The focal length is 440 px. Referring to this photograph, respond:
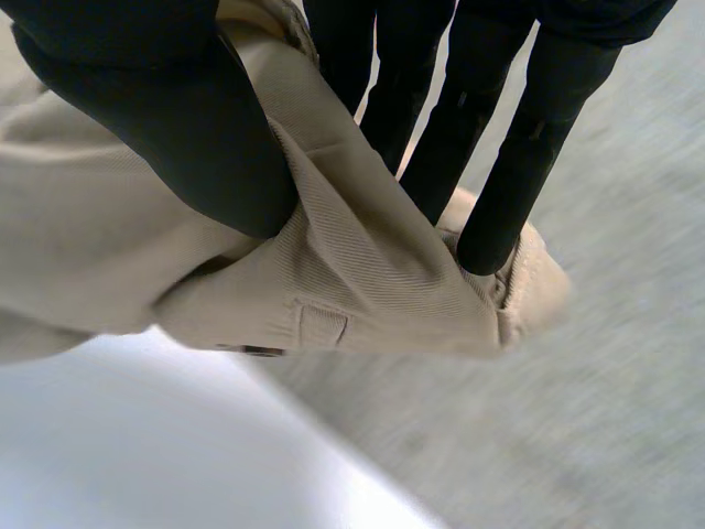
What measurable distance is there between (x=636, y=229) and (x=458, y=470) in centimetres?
40.2

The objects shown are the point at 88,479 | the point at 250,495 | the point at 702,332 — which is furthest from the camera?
the point at 702,332

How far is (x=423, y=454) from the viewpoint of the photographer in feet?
2.040

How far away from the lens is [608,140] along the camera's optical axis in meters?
0.584

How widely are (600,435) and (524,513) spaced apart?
0.143 metres

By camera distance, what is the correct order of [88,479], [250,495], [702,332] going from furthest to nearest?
[702,332], [250,495], [88,479]

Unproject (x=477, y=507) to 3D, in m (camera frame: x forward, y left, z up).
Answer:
(0.590, -0.177, -0.338)

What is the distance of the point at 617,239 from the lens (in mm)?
569

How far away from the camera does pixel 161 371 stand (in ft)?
1.800

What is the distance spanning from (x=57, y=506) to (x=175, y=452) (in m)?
0.123

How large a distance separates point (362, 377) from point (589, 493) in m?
0.330

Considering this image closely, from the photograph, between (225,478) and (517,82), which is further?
(517,82)

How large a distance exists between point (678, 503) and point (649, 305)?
0.775 ft

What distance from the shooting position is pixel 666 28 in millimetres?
574

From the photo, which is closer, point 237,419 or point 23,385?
point 23,385

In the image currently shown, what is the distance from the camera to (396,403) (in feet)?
2.109

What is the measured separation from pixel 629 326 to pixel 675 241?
0.122 m

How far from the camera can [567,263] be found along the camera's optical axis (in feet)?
1.920

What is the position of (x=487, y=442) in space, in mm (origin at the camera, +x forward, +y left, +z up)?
(595, -191, -250)

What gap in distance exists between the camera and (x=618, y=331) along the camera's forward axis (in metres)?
0.557

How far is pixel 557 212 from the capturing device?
1.957 ft

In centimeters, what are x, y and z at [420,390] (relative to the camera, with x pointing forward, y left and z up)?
(63.3, -10.4, -18.9)
